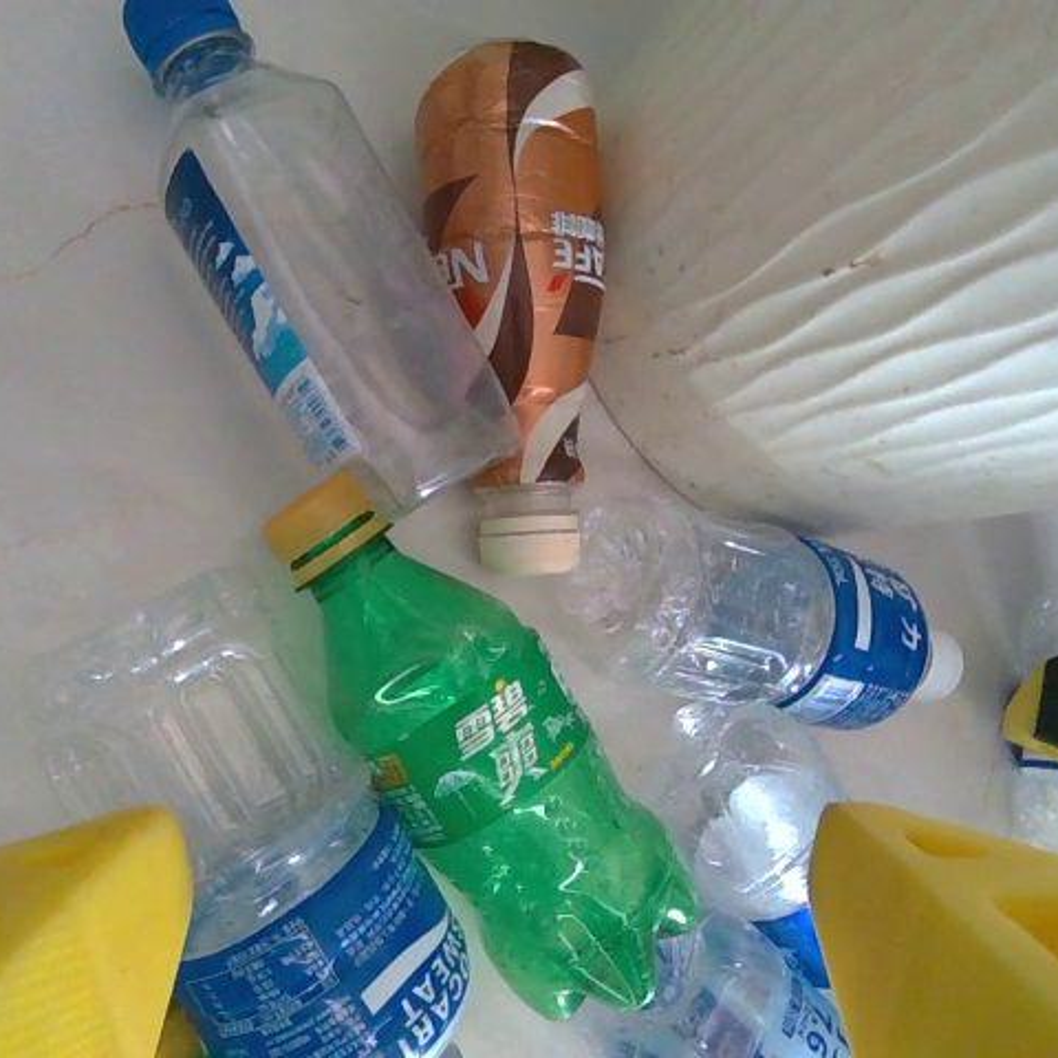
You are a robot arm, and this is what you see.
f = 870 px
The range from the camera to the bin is 8.5 inches.
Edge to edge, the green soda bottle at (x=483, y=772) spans 2.1 inches.
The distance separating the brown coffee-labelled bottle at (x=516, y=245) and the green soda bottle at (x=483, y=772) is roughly 6.0 inches.
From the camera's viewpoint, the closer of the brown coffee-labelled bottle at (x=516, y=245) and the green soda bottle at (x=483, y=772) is the green soda bottle.
